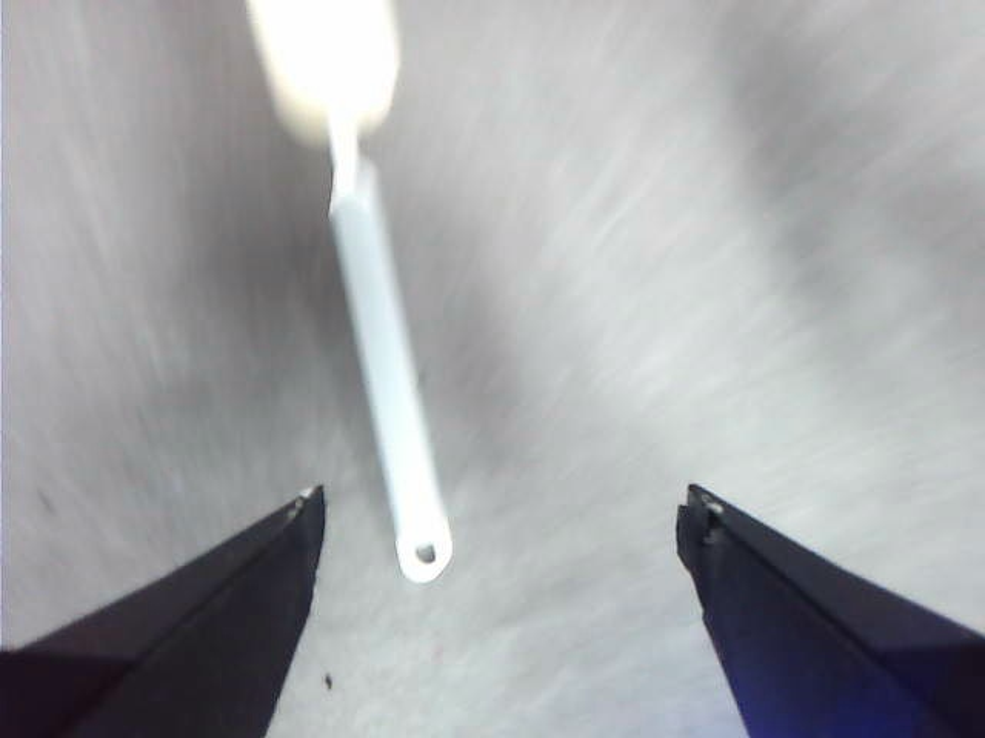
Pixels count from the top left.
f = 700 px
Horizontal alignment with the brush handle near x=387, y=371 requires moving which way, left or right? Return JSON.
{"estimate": "left"}
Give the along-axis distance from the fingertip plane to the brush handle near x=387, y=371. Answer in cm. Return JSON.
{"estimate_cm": 15.3}
